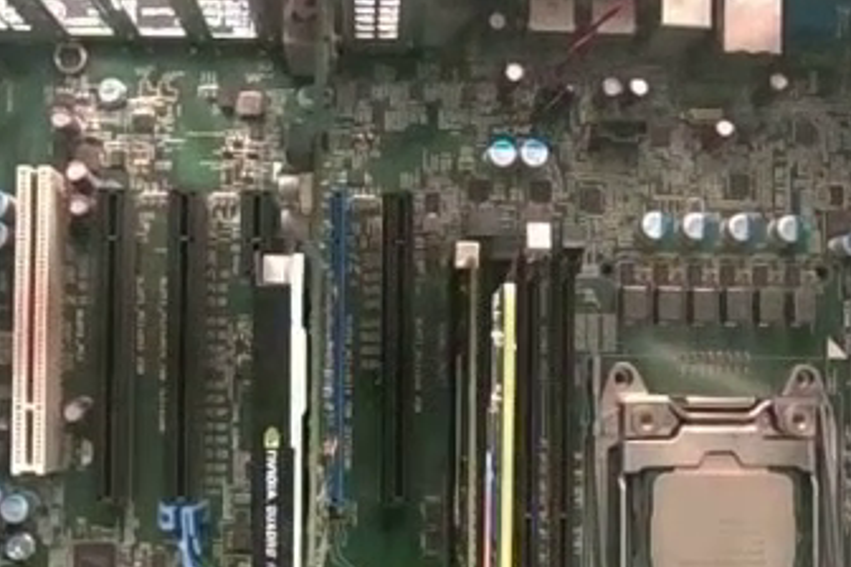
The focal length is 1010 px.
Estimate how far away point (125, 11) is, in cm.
27.1
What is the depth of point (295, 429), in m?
0.225
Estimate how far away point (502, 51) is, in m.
0.300
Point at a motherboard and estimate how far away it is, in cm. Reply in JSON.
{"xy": [376, 396], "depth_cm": 29.6}
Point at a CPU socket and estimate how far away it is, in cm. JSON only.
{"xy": [720, 555], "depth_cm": 29.4}
